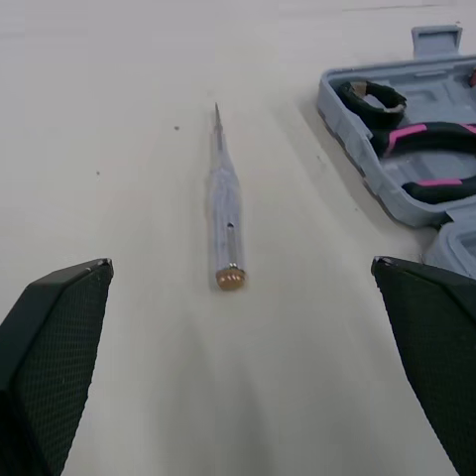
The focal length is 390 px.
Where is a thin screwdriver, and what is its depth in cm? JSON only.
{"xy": [225, 183], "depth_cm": 20.8}
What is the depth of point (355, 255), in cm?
19.4
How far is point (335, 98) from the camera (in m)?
0.231
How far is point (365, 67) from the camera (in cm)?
25.3
